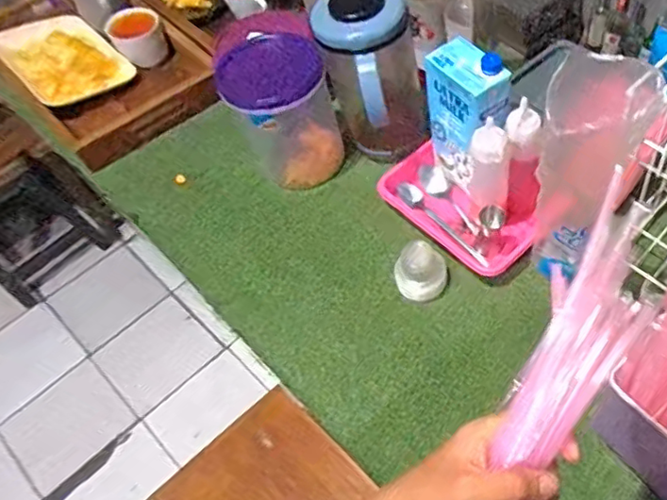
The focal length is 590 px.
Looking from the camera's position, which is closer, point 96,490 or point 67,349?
point 96,490

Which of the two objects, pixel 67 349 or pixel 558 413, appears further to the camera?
pixel 67 349

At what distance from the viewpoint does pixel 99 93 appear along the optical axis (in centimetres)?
107.2

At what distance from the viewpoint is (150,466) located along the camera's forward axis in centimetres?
178.5

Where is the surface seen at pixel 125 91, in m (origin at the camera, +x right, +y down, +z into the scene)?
(-0.322, -0.258, 1.081)

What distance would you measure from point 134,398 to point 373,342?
1421mm

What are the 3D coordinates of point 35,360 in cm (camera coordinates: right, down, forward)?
(-85.1, 33.4, 201.0)

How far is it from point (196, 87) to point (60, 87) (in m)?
0.239

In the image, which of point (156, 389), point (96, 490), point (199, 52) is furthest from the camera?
point (156, 389)

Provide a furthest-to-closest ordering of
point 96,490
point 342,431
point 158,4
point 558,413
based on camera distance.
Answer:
point 96,490 > point 158,4 > point 342,431 > point 558,413

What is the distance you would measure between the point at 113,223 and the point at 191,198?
147.4 cm

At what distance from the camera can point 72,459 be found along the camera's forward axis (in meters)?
1.973

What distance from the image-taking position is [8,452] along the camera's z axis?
6.405ft

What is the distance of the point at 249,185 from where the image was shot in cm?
93.0

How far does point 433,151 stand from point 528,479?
1.840 ft

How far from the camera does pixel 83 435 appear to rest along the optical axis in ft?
6.499

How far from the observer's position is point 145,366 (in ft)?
6.528

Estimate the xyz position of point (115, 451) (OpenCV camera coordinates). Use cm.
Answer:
(-57.5, 55.9, 180.5)

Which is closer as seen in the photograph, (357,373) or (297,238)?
(357,373)

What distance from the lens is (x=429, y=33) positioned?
0.887m

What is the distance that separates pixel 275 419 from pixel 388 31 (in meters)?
1.031

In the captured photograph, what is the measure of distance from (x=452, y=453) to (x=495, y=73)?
18.41 inches

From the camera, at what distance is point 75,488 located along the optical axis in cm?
178.7
